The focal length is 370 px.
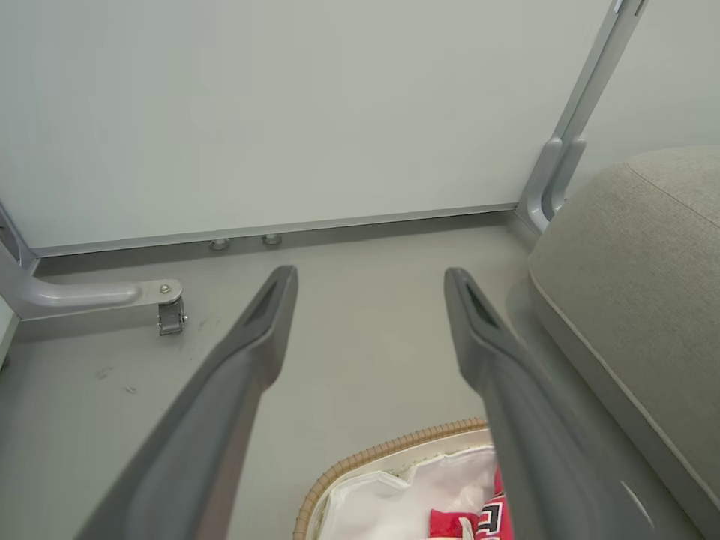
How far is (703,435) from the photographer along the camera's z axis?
377 millimetres

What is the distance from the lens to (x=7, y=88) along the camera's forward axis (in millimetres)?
408

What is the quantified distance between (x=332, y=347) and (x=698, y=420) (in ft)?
1.51

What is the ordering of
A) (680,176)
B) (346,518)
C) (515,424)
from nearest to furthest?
1. (515,424)
2. (346,518)
3. (680,176)

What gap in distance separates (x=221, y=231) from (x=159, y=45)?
0.981 feet

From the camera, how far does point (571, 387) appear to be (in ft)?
1.91

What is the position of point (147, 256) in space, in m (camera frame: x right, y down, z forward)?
(-0.401, -0.026, 0.685)

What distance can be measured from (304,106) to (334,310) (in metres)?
0.34

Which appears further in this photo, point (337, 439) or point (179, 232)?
point (179, 232)

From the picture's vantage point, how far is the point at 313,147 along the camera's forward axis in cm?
58.5

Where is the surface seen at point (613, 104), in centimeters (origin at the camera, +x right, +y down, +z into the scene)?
(51.0, -33.2, 70.8)

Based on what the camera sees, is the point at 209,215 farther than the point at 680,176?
Yes

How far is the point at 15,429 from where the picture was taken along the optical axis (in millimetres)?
454

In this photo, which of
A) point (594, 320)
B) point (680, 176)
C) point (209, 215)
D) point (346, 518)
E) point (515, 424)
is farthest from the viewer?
point (209, 215)

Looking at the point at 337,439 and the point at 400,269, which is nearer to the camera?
the point at 337,439

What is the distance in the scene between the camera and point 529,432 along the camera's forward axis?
63 mm

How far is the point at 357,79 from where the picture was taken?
53.0cm

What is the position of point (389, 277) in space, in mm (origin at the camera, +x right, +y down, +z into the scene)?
(59, 14, 720)

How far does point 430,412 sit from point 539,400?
50.9cm

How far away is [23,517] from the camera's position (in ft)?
1.28

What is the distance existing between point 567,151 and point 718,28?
1.156 ft

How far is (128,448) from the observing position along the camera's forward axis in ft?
1.50

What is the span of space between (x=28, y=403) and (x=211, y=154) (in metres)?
0.42
